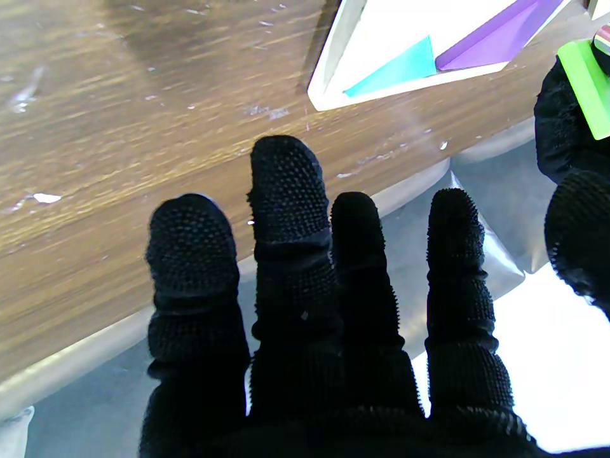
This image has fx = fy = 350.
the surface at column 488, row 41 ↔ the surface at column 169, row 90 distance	17.2 cm
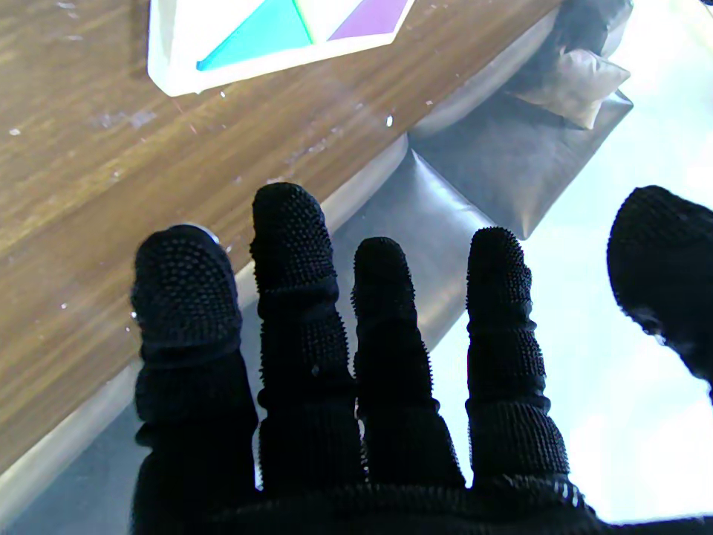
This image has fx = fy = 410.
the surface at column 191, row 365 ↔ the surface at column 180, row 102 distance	14.5 cm
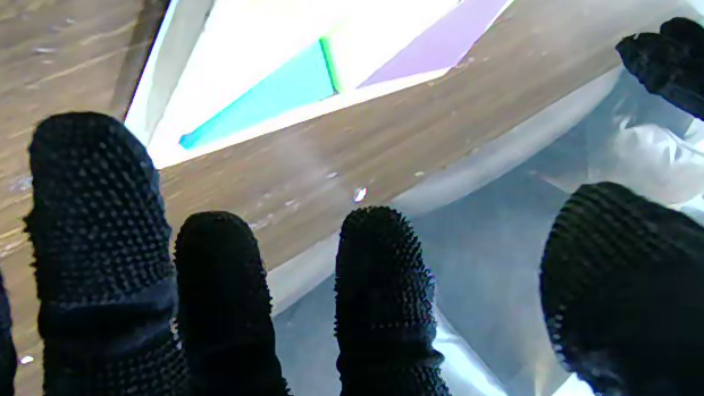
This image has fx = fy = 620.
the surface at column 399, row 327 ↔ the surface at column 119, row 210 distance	6.4 cm
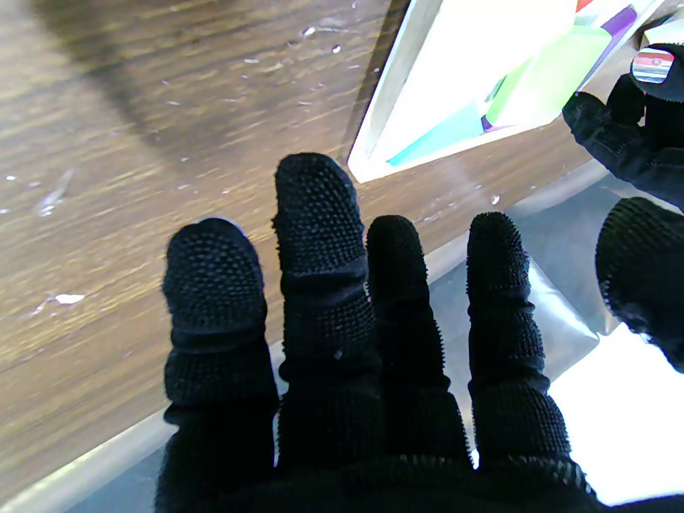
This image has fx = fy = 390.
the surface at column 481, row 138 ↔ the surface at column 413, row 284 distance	13.4 cm
